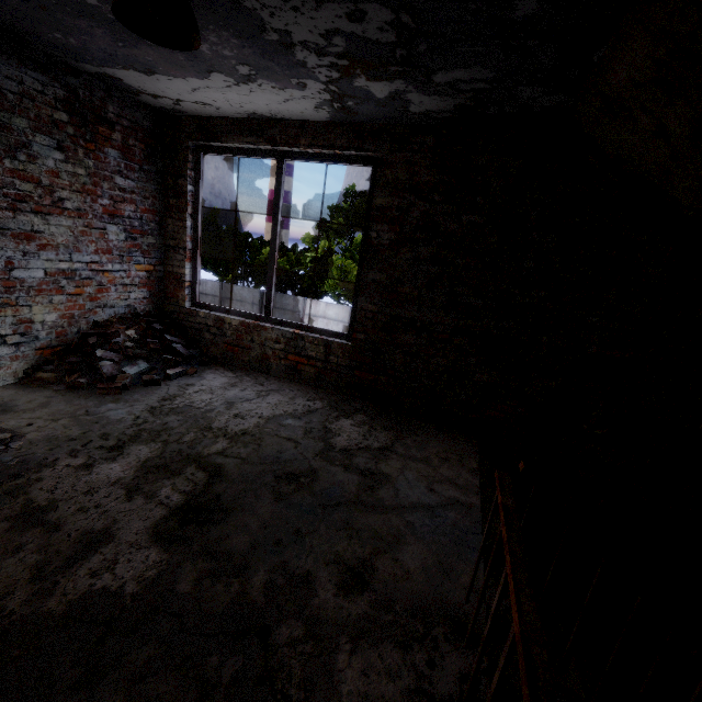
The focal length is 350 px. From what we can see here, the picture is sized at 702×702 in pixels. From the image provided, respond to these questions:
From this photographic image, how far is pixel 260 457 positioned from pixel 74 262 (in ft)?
10.4

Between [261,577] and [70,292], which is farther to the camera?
[70,292]

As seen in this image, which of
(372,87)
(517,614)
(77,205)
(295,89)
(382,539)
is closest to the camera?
(517,614)

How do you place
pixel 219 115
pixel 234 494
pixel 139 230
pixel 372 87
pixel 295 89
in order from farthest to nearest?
1. pixel 139 230
2. pixel 219 115
3. pixel 295 89
4. pixel 372 87
5. pixel 234 494

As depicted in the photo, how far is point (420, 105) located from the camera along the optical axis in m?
3.28

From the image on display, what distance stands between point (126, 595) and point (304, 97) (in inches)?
163

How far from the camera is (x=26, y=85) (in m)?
3.25

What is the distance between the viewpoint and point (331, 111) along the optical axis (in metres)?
3.71

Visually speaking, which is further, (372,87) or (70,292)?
(70,292)

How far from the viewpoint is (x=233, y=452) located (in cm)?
304

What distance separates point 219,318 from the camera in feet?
16.4

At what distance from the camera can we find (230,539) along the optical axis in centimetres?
216

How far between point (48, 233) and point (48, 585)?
138 inches

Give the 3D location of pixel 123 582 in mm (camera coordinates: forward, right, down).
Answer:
(1799, -1166, 1189)

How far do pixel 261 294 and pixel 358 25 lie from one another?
19.9 metres

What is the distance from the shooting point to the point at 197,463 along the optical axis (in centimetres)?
282

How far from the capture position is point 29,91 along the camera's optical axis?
328cm

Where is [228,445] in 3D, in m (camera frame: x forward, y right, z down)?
(3.12, -1.09, 0.84)

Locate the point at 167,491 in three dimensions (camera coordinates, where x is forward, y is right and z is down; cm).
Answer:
(247, -129, 99)

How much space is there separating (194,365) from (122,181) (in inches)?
95.4

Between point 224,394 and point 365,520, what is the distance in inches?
94.6

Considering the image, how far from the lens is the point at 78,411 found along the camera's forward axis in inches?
130

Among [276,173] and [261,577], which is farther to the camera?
[276,173]
